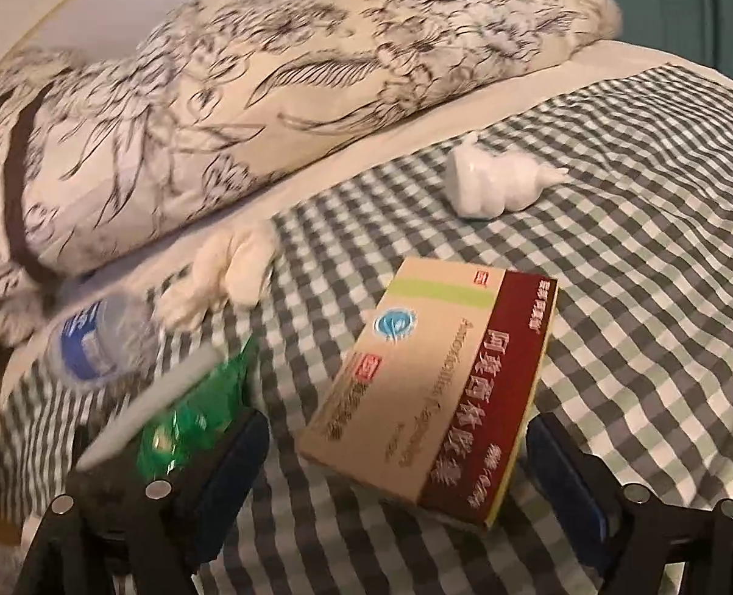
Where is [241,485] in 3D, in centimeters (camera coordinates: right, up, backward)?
(-3.4, -4.9, -8.6)

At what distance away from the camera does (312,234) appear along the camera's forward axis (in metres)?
0.27

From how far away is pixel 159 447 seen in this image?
0.16 meters

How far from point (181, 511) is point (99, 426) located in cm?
22.4

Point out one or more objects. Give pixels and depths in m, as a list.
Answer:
- medicine box (437, 389): 0.126 m
- white crumpled tissue (496, 184): 0.204 m

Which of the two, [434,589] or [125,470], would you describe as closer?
[434,589]

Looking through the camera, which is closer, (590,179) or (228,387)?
(228,387)

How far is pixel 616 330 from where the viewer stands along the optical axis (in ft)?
0.47

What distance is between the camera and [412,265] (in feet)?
0.56

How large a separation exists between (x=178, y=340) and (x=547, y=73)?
1.625ft

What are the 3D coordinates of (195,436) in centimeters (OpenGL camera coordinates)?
(-8.4, -6.6, -15.9)

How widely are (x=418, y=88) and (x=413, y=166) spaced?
4.64 inches

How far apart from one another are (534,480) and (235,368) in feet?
0.52

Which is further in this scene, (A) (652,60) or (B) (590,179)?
(A) (652,60)

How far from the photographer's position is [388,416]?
0.12m

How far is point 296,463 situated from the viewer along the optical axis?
0.16m

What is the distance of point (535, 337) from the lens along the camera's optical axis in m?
0.13

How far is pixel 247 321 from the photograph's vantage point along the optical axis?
231mm
